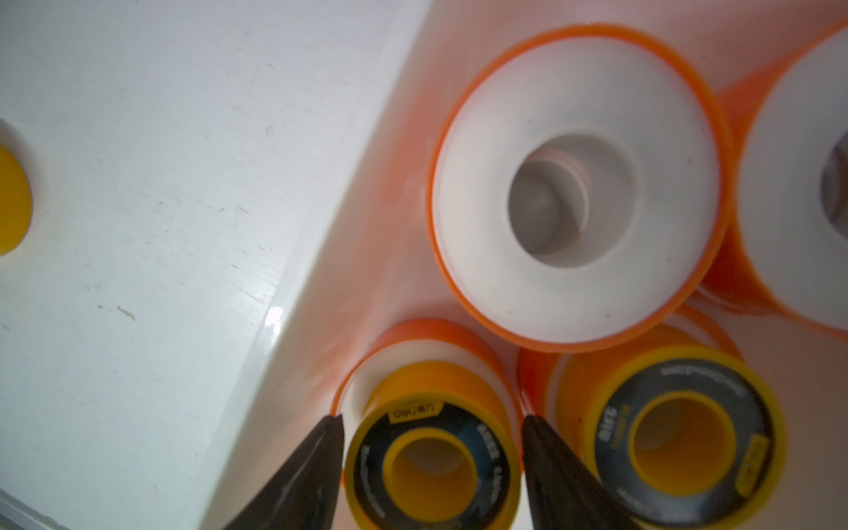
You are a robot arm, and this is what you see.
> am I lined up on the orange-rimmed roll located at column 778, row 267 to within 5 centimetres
nope
